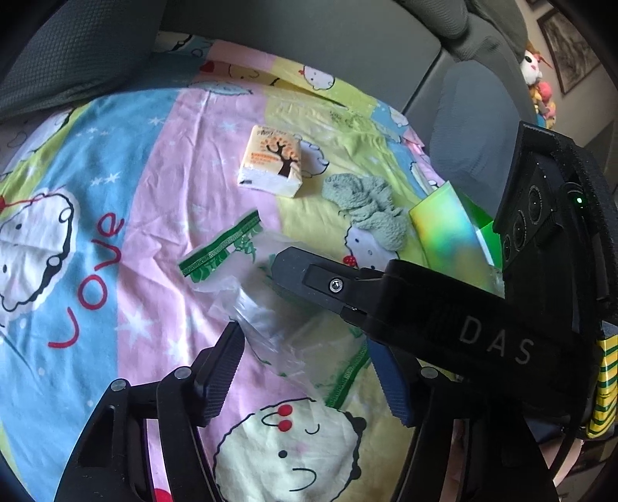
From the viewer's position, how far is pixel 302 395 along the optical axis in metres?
0.132

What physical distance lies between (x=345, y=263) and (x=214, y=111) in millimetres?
231

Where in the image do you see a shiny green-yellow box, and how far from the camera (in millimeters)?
(448, 231), 229 millimeters

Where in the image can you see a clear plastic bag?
(270, 320)

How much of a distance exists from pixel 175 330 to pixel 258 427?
74 millimetres

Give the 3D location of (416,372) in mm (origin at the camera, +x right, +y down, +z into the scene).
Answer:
(39, 38, 71)

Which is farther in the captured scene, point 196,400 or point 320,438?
point 320,438

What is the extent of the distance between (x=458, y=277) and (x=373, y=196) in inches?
4.92

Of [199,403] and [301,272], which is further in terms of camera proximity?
[301,272]

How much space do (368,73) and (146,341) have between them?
0.578 m

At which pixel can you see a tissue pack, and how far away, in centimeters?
(272,162), 18.2 centimeters

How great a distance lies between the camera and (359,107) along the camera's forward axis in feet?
1.364

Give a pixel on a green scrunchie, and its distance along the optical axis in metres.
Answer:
[367,208], 0.206 metres

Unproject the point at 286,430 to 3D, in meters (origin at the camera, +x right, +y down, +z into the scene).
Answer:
(-0.012, 0.100, 0.117)

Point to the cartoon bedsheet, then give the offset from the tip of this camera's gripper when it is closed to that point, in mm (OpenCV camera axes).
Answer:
[146,216], offset (-112, -68, 8)

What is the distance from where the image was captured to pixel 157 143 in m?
0.170

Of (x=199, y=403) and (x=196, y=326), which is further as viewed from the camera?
(x=196, y=326)

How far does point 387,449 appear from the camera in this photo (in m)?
0.135

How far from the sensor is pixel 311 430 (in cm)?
12.3

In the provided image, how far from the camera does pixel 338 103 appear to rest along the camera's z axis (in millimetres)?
399

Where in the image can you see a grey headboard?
[309, 50]

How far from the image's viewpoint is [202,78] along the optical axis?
0.272 meters

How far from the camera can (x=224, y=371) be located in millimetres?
82
